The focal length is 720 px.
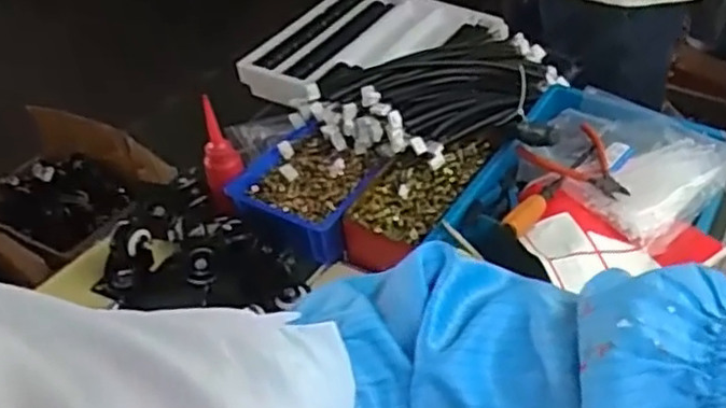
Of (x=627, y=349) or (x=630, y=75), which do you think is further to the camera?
(x=630, y=75)

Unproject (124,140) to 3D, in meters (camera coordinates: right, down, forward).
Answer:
(-0.544, -0.148, 1.840)

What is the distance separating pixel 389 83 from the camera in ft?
3.070

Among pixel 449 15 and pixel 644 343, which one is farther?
pixel 449 15

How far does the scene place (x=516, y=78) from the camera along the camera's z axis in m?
0.968

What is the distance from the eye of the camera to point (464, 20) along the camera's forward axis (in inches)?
44.42

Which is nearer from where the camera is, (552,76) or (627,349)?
(627,349)

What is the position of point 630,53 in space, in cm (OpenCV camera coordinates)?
(46.9, -26.6, 120.6)

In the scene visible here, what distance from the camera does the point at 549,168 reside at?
2.842 feet

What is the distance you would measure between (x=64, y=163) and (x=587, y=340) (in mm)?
1876

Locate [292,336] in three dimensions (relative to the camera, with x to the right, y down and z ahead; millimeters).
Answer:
(-26, 52, 292)

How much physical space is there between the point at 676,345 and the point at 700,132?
0.737 m

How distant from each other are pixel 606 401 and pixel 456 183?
0.692m

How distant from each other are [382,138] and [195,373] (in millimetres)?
677

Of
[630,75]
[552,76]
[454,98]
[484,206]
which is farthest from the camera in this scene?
[630,75]

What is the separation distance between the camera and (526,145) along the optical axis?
876mm

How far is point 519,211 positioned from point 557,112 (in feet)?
0.783

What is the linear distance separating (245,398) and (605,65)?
112.8 cm

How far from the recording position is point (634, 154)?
0.874m

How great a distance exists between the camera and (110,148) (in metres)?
1.882

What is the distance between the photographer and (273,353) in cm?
27.6

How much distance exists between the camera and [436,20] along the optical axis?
112.8cm

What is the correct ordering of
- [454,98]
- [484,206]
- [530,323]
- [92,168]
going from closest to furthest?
[530,323] < [484,206] < [454,98] < [92,168]
